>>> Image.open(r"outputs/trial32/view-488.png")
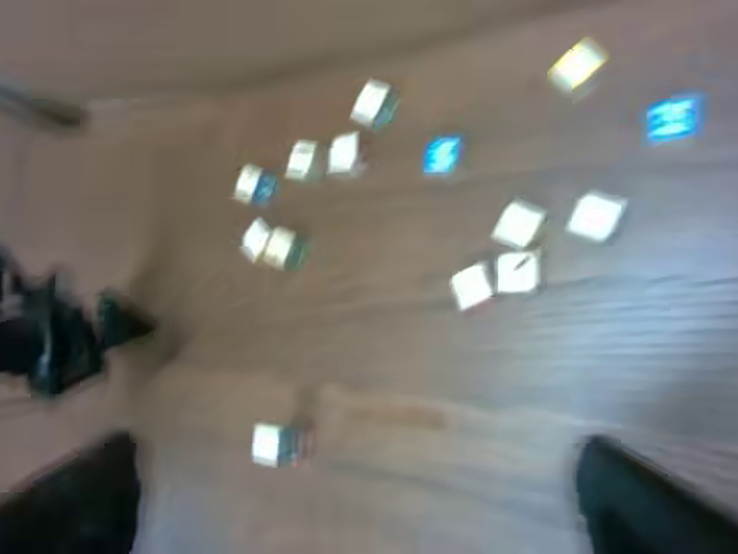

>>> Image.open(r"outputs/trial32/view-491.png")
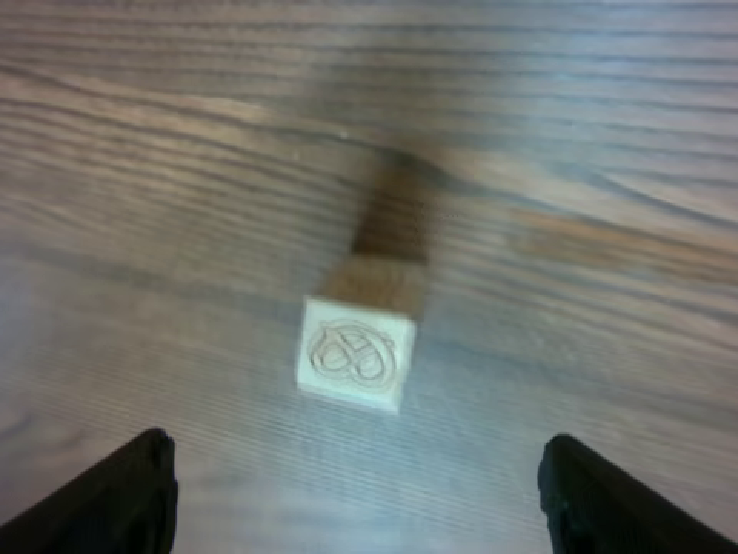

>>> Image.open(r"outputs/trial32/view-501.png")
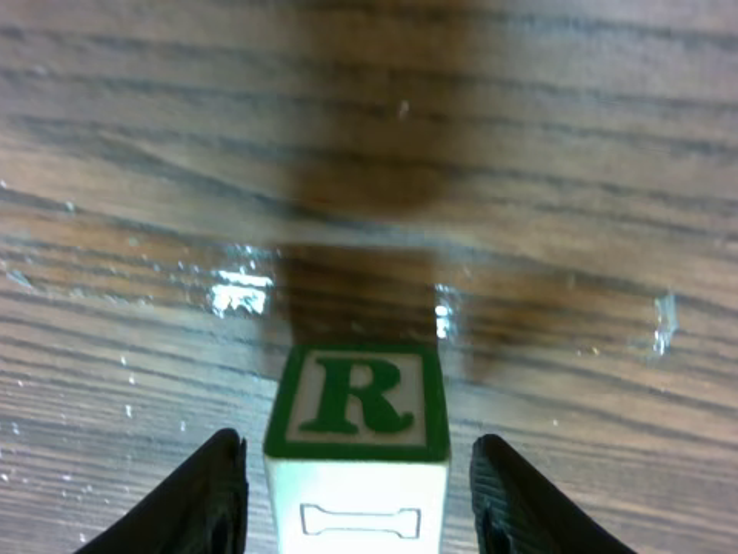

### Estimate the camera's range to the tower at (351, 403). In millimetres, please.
88 mm

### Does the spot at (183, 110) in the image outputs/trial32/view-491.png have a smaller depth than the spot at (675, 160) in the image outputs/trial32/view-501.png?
no

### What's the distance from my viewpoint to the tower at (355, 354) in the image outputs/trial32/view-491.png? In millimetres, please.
133 mm

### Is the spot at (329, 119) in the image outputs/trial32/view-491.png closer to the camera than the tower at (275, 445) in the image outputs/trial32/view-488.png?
yes

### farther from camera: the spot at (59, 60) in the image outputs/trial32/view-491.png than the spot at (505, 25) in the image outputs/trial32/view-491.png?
yes

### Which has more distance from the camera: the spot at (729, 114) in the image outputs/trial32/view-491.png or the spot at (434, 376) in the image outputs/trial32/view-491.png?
the spot at (434, 376) in the image outputs/trial32/view-491.png

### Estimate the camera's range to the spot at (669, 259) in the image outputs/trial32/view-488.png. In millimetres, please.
391 mm

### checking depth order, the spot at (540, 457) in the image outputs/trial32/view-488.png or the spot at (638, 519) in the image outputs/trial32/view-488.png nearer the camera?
the spot at (638, 519) in the image outputs/trial32/view-488.png

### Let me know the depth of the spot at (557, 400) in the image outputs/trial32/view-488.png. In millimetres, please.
420 mm

